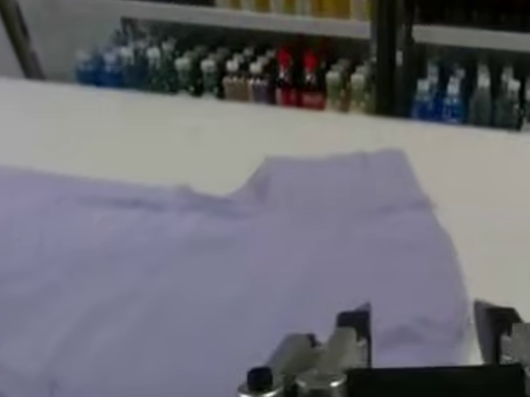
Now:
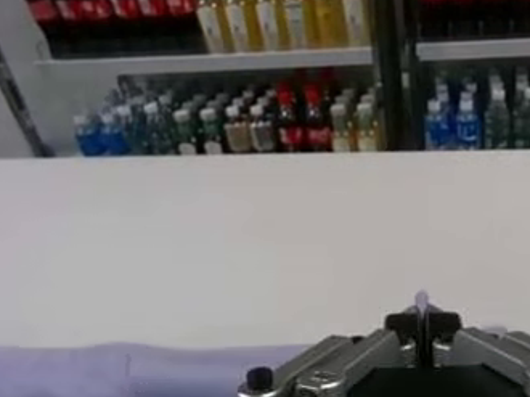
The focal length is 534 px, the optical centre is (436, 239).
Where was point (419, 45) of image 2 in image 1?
[416, 27]
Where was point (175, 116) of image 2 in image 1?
[176, 64]
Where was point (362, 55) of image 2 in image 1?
[361, 29]
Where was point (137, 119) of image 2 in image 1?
[138, 62]
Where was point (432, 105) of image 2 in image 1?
[422, 85]
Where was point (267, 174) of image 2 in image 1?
[269, 123]
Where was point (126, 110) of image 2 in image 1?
[128, 51]
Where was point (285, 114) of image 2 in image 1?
[282, 76]
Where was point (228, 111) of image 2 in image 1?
[228, 65]
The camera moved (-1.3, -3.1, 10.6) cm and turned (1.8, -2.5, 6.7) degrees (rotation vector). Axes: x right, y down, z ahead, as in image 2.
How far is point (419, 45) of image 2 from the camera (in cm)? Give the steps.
In image 1: (416, 27)
Lens distortion: small
With the camera's turn undone = (416, 27) rotated by (-1.8, 2.5, -6.7) degrees = (416, 49)
Disparity in y = 49 - 45 = 4 px, too small to triangulate
Estimated depth: about 125.6 cm
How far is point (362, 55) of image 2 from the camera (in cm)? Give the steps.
In image 1: (361, 29)
Lens distortion: small
With the camera's turn undone = (361, 29) rotated by (-1.8, 2.5, -6.7) degrees = (363, 58)
Disparity in y = 58 - 55 = 3 px, too small to triangulate
Estimated depth: about 128.1 cm
